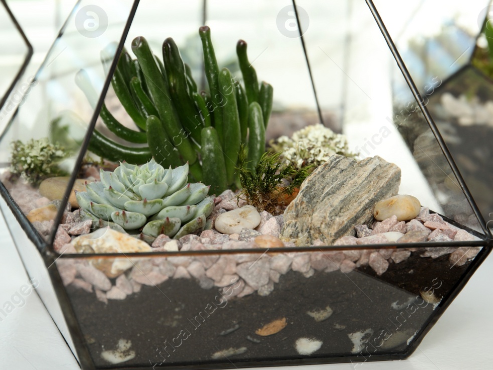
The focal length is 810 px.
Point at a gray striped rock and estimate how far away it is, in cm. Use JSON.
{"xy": [338, 199], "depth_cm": 37.8}
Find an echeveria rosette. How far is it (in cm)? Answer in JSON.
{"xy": [147, 200], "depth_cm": 35.4}
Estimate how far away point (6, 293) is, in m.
0.43
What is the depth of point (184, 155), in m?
0.42
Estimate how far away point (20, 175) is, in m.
0.40
